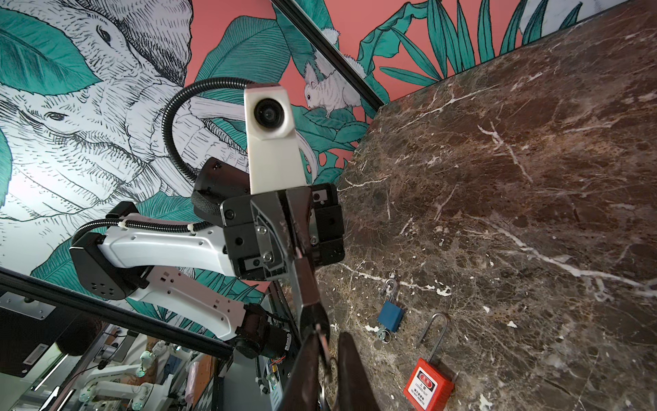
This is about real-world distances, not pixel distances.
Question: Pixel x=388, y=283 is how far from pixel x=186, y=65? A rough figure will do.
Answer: 77cm

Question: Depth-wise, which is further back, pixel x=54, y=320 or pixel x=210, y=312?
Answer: pixel x=54, y=320

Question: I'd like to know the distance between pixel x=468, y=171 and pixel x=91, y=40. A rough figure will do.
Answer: 92cm

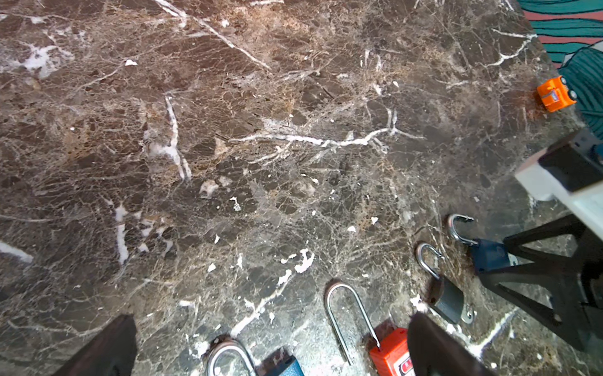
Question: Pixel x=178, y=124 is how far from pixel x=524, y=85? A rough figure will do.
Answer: 51cm

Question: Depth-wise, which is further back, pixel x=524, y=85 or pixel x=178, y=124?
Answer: pixel x=524, y=85

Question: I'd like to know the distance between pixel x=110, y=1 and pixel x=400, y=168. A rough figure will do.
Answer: 32cm

